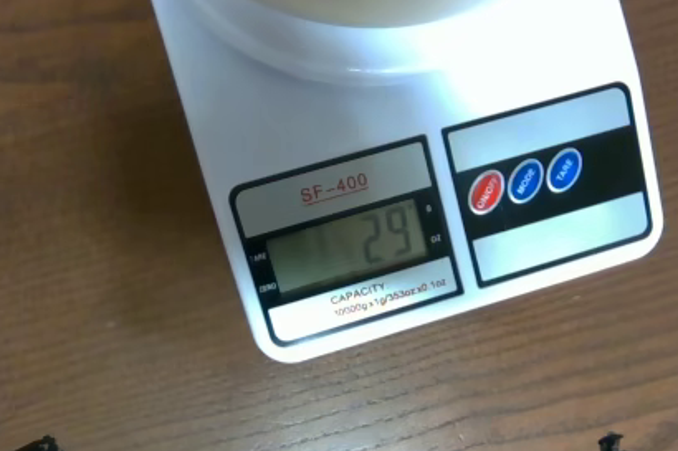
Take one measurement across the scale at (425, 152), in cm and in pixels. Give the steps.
Actual size ≈ 14.8 cm
Edges: (207, 182), (635, 64)
Size in pixels = √((635 − 207)² + (182 − 64)²) = 444 px
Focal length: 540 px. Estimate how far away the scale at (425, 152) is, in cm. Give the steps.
Distance from the camera = focal length × actual size ÷ size in pixels = 540 × 14.8 ÷ 444 = 18.0 cm
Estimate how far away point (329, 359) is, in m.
0.20
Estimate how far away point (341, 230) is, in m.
0.18
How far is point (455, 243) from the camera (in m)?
0.18
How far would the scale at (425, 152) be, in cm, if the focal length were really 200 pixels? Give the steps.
Distance from the camera = focal length × actual size ÷ size in pixels = 200 × 14.8 ÷ 444 = 6.7 cm
